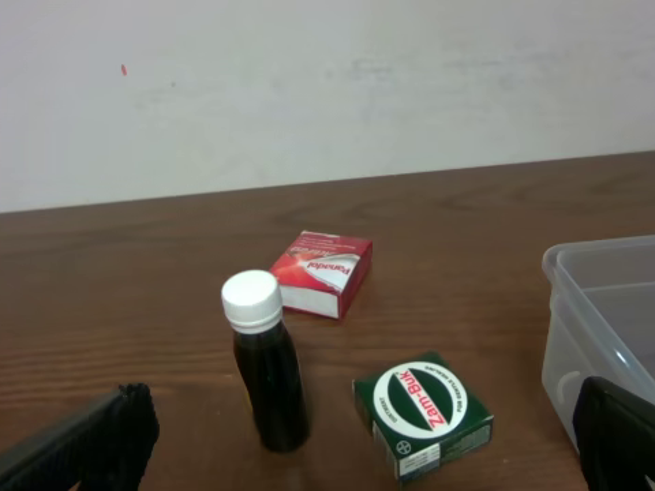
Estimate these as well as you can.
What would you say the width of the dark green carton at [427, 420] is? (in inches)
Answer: roughly 2.4 inches
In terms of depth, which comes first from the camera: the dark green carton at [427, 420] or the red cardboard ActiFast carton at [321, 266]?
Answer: The dark green carton, I think.
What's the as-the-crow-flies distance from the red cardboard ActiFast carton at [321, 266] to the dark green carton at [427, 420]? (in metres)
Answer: Roughly 0.166 metres in a straight line.
